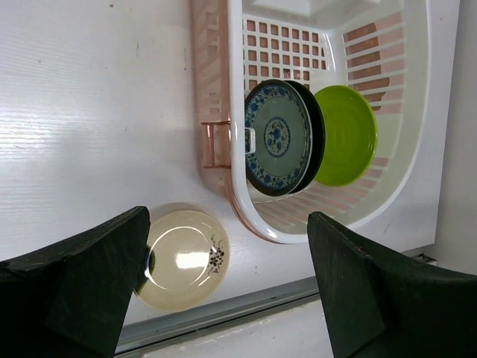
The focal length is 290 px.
Operator: To back away from the lime-green plate @ <350, 119>, should the gripper move toward the right or left side of the image?
1) left 2) right
Robot: 1
Operator: Which half of the photo should I crop off to remove the lime-green plate @ <350, 119>, right or left?
1) right 2) left
Robot: 1
Operator: Which way should the black plate @ <314, 108> slide to get farther from the centre of the photo, right or left?
1) left 2) right
Robot: 2
